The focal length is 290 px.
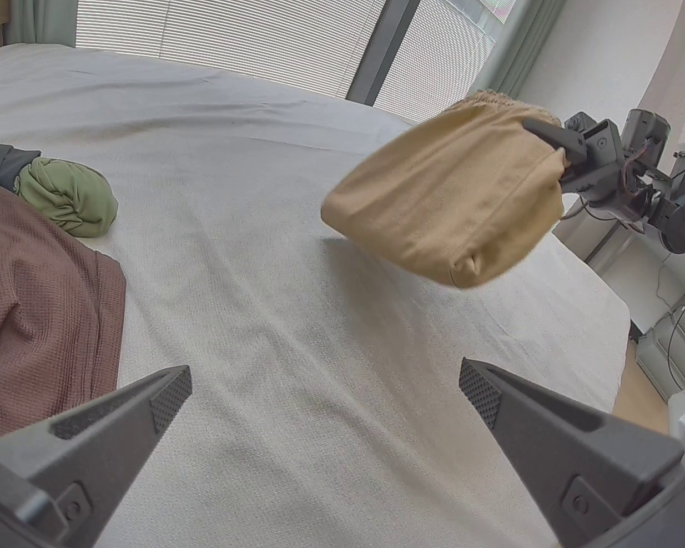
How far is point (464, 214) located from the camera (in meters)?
0.201

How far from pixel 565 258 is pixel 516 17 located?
1.543 meters

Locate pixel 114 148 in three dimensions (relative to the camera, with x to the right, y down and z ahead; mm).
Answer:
(-346, -179, 328)

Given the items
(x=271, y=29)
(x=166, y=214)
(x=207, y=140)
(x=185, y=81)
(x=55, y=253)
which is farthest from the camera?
(x=271, y=29)

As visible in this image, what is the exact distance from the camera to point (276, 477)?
0.622 feet

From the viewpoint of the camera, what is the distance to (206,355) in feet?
0.754

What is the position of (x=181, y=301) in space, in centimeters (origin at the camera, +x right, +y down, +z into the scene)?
(-15.1, 3.0, 25.0)

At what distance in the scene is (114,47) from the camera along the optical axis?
0.669 metres

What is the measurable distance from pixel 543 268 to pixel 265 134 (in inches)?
29.92

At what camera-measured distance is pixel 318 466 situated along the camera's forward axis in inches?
8.21

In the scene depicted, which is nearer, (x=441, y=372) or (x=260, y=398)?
(x=260, y=398)

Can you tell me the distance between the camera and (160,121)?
0.419m

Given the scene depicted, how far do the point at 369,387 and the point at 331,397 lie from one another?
0.142 feet

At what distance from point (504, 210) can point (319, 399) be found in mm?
212

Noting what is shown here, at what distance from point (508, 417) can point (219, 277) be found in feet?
0.910

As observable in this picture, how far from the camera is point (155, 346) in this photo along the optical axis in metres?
0.212

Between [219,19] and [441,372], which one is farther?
[219,19]

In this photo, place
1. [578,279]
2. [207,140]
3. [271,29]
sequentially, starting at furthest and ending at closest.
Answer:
[271,29] → [578,279] → [207,140]

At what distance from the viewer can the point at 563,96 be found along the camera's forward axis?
141.5 cm

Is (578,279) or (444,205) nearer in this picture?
(444,205)

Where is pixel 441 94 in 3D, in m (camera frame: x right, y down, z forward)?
(0.637, -1.087, 1.525)

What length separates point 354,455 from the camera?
0.739 feet

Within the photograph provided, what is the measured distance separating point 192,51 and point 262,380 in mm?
1269
